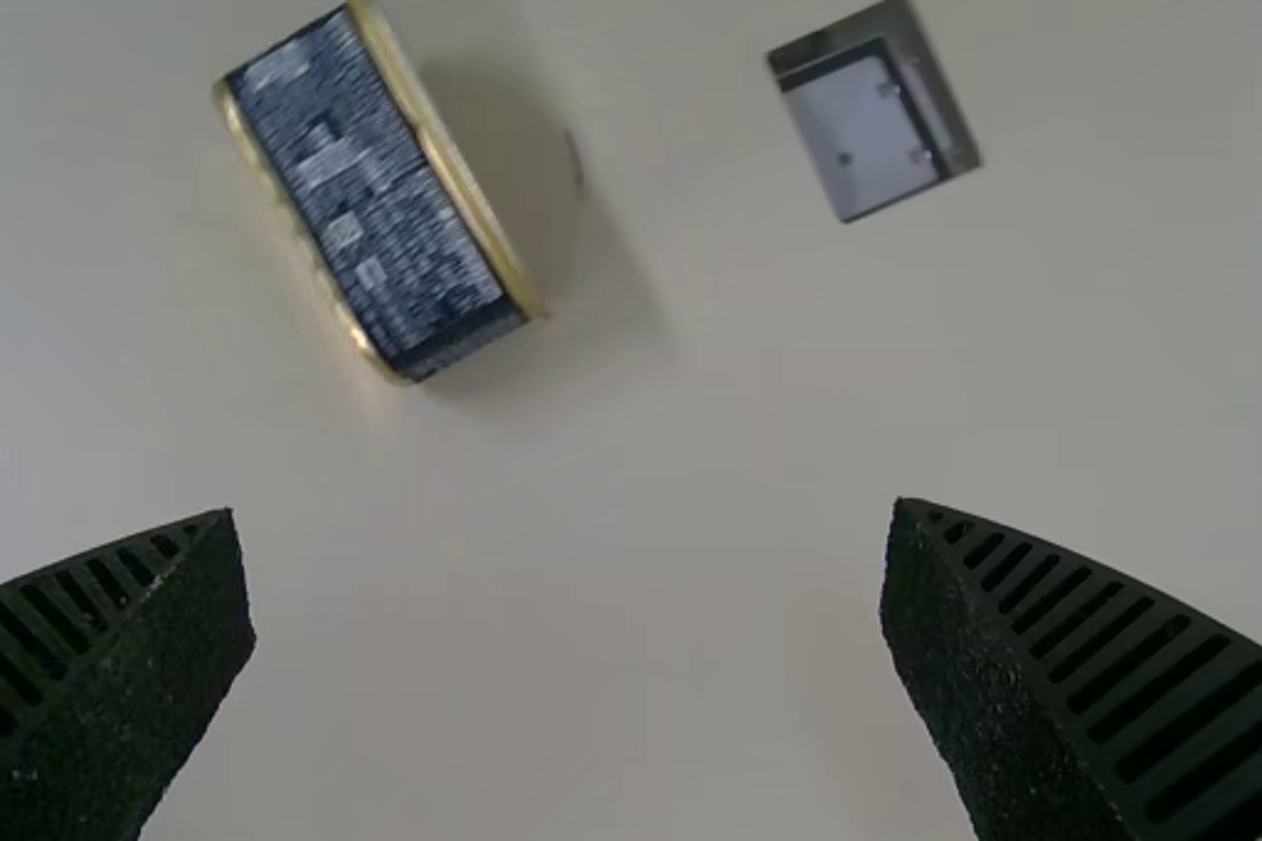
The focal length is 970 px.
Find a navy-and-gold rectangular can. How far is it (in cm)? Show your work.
Pixel: (336, 124)
Edge pixels: (299, 236), (454, 149)
Apparent size = sqrt((454 - 299)^2 + (236 - 149)^2) = 178 px
Actual size: about 4.7 cm
Distance from the camera = focal length * actual size / apparent size = 970 * 4.7 / 178 = 25.6 cm
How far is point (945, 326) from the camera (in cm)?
31.4
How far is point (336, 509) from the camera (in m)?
0.308
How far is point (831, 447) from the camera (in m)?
0.313
